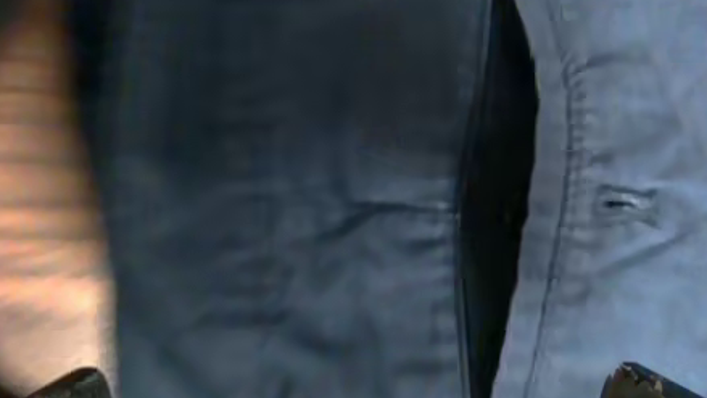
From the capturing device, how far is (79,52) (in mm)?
145

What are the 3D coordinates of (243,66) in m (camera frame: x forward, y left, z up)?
(0.155, 0.032, 0.039)

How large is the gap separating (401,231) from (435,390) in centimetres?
5.7

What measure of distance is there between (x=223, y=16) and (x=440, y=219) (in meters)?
0.091

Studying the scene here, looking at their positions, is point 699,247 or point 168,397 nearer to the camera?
point 168,397

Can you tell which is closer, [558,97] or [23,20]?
[23,20]

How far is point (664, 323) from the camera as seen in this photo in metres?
0.192

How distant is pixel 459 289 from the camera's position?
17.5 centimetres

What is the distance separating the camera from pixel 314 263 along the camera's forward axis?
164 millimetres

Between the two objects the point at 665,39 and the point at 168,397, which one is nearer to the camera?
the point at 168,397

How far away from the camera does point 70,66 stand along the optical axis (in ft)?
0.477

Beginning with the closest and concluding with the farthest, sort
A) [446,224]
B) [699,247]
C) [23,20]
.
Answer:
[23,20] < [446,224] < [699,247]

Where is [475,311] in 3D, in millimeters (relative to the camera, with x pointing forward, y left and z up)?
(177, -42, -38)

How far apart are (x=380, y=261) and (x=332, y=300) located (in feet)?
0.065

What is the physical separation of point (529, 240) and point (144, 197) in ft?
0.409

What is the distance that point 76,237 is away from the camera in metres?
0.150

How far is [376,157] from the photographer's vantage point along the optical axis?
0.165 m

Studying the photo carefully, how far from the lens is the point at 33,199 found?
0.481ft

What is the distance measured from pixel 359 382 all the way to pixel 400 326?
2.3 centimetres

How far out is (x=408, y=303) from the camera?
6.75 inches

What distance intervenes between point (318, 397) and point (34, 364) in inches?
3.33

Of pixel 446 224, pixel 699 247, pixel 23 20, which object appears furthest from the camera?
pixel 699 247

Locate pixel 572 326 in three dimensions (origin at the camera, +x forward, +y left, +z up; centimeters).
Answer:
(18.5, -7.8, -4.5)
